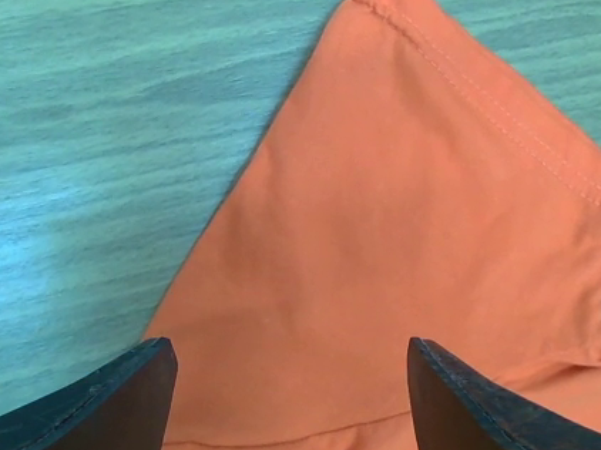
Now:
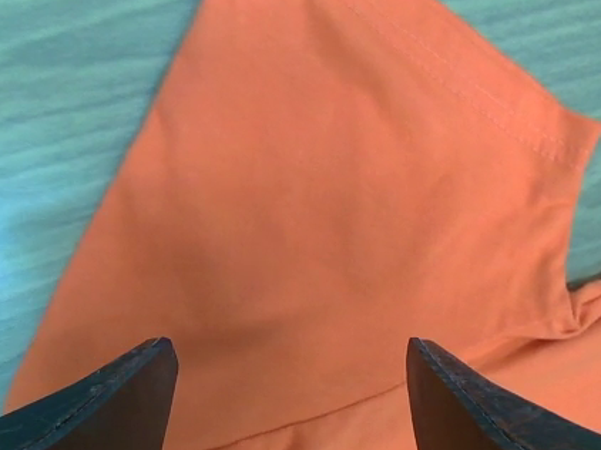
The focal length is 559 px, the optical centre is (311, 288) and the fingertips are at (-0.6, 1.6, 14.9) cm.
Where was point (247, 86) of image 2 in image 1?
[342, 127]
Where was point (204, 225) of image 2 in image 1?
[296, 245]
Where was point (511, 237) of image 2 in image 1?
[557, 272]
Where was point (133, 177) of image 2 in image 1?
[240, 199]
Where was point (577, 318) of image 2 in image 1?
out of view
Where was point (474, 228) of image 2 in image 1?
[525, 262]
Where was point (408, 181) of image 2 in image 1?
[469, 217]
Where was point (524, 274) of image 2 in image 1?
[567, 305]
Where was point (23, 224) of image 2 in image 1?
[145, 233]
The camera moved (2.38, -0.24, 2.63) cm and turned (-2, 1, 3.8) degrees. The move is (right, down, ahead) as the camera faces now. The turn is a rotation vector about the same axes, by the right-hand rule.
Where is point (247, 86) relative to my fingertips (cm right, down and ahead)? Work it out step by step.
Match in image 1: (342, 127)
Lens distortion: small
With the camera's turn undone = (342, 127) rotated by (2, -1, -3.8) degrees = (321, 104)
Shift in x = 321 - 247 = 74 px
Pixels from centre = 321 - 311 = 10 px
Depth = (focal length * move right - pixels from centre * move ahead) / shift = (559 * 2.38 - 10 * 2.63) / 74 = (1330.42 - 26.3) / 74 = 1304.12 / 74 = 17.6 cm
Right of the camera = (x - centre x) * depth / focal length = (247 - 311) * 17.6 / 559 = -2.0 cm
Down from the camera = (y - centre y) * depth / focal length = (86 - 288) * 17.6 / 559 = -6.4 cm
Offset = (right, down, depth) - fingertips = (-2.0, -6.4, 17.6) - (-0.6, 1.6, 14.9) = (-1.4, -8.0, 2.7) cm
Would closing now pinch that exact spot? no
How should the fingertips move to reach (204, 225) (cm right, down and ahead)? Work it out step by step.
Match in image 1: (296, 245)
Lens distortion: small
With the camera's turn undone = (296, 245) rotated by (2, -1, -3.8) degrees = (283, 227)
Shift in x = 283 - 204 = 79 px
Pixels from centre = 283 - 311 = -28 px
Depth = (focal length * move right - pixels from centre * move ahead) / shift = (559 * 2.38 - (-28) * 2.63) / 79 = (1330.42 - (-73.64)) / 79 = 1404.06 / 79 = 17.8 cm
Right of the camera = (x - centre x) * depth / focal length = (204 - 311) * 17.8 / 559 = -3.4 cm
Down from the camera = (y - centre y) * depth / focal length = (225 - 288) * 17.8 / 559 = -2.0 cm
Offset = (right, down, depth) - fingertips = (-3.4, -2.0, 17.8) - (-0.6, 1.6, 14.9) = (-2.8, -3.6, 2.9) cm
Would closing now pinch that exact spot? no
